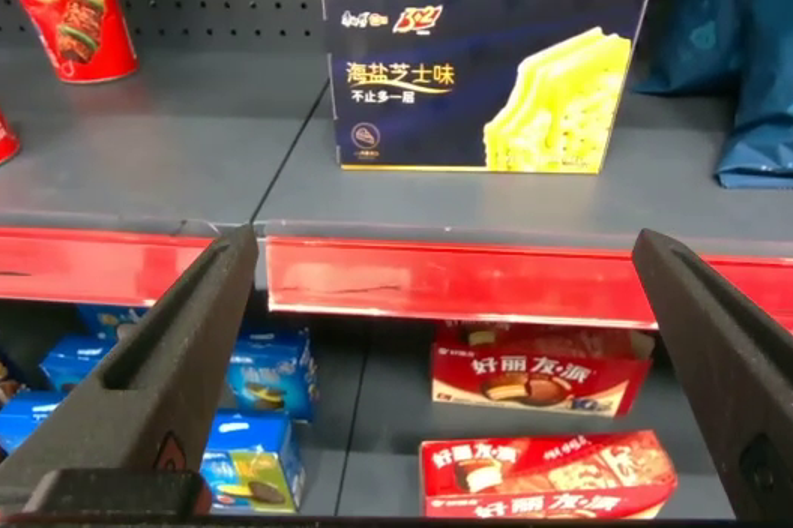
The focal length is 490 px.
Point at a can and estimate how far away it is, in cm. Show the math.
Pixel: (77, 17)
Endpoints: (41, 41), (122, 15)
Size in pixels = √((122 − 41)² + (41 − 15)²) = 85 px
Physical size ≈ 7.2 cm
Distance = focal length × physical size ÷ size in pixels = 490 × 7.2 ÷ 85 = 41.5 cm
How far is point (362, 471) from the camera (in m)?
0.657
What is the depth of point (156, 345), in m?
0.085
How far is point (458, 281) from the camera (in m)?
0.294
